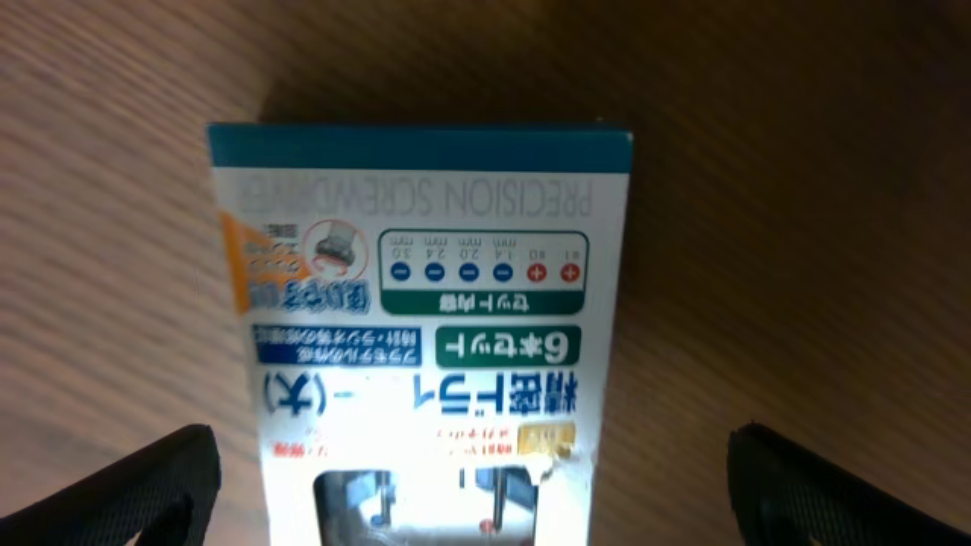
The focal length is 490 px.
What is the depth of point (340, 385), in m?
0.10
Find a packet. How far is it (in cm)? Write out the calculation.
Position in the image: (422, 240)
Edge pixels: (245, 335), (610, 335)
Apparent span = 610 - 245 = 365 px
Actual span: about 7.2 cm
Distance = focal length * actual span / apparent span = 490 * 7.2 / 365 = 9.7 cm
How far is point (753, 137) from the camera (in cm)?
10.7
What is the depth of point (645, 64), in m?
0.10
